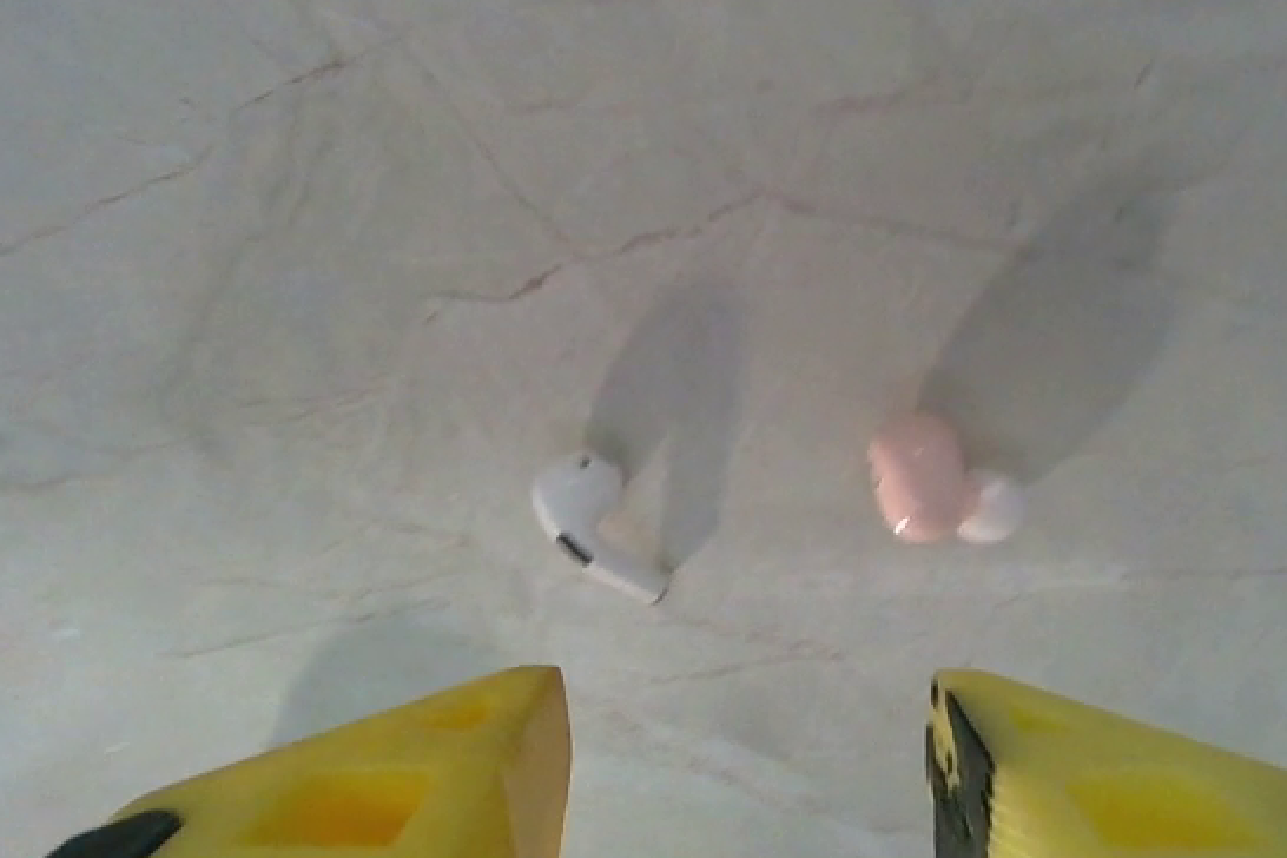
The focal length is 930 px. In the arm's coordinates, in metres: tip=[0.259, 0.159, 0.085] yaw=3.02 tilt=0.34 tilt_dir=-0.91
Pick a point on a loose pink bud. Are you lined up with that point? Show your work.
Loose pink bud: pixel (929, 484)
Spot straight below the gripper: (848, 474)
Gap right in the picture: about 0.015 m
Gap up in the picture: about 0.003 m
Picture right, in the arm's axes = (cos(yaw), sin(yaw)) = (cos(3.02), sin(3.02)) = (-0.993, 0.121)
Picture up, in the arm's axes = (-sin(yaw), cos(yaw)) = (-0.121, -0.993)
Move = gap right * picture right + gap up * picture up = 0.015 * (-0.993, 0.121) + 0.003 * (-0.121, -0.993) = (-0.015, -0.001) m
New position = tip + move = (0.259, 0.159) + (-0.015, -0.001) = (0.244, 0.158) m
Distance to move = sqrt((-0.015)^2 + (-0.001)^2) = 0.015 m
Lined up (within 0.02 m)? 0.015 < 0.02, so yes
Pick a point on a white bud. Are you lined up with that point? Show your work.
White bud: pixel (576, 498)
Spot straight below the gripper: (848, 474)
Gap right in the picture: about -0.048 m
Gap up in the picture: about -0.004 m
Picture right, in the arm's axes = (cos(yaw), sin(yaw)) = (cos(3.02), sin(3.02)) = (-0.993, 0.121)
Picture up, in the arm's axes = (-sin(yaw), cos(yaw)) = (-0.121, -0.993)
Move = gap right * picture right + gap up * picture up = -0.048 * (-0.993, 0.121) + (-0.004) * (-0.121, -0.993) = (0.048, -0.002) m
New position = tip + move = (0.259, 0.159) + (0.048, -0.002) = (0.307, 0.157) m
Distance to move = sqrt(0.048^2 + (-0.002)^2) = 0.048 m
Lined up (within 0.02 m)? 0.048 >= 0.02, so no
